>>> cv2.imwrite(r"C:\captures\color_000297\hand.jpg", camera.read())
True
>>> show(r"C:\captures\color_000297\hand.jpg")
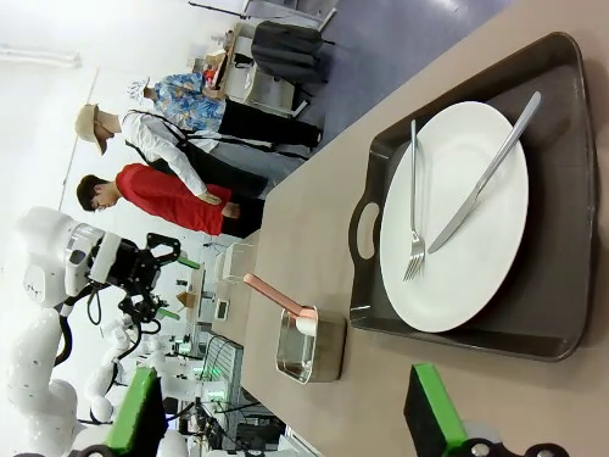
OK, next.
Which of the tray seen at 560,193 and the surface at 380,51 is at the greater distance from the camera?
the surface at 380,51
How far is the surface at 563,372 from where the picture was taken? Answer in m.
0.30m
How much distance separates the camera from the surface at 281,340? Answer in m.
0.82m
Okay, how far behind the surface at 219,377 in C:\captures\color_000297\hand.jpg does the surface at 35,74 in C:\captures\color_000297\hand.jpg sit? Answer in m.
1.39m
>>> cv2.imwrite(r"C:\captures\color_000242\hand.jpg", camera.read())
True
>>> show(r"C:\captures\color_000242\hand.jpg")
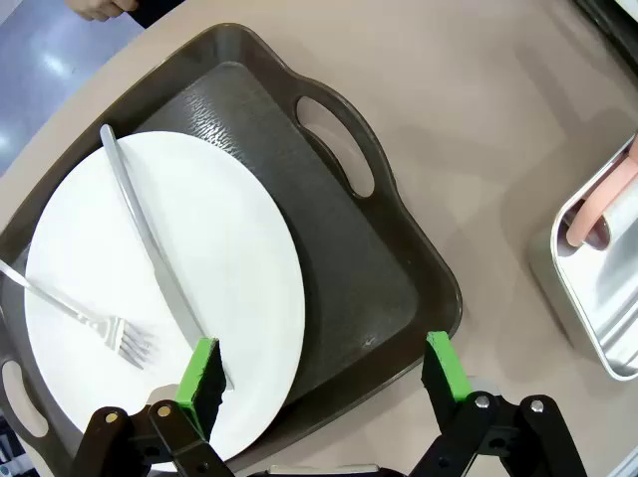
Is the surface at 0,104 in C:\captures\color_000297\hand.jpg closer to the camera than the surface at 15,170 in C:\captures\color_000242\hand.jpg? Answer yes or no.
no
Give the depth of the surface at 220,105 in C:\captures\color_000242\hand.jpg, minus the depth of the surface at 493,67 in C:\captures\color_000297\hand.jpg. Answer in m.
-0.16m
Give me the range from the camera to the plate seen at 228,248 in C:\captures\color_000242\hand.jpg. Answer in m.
0.23m
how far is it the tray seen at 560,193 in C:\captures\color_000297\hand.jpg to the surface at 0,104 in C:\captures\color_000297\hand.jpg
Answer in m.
4.77m
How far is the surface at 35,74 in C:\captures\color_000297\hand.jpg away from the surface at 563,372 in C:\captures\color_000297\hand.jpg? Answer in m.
4.81m
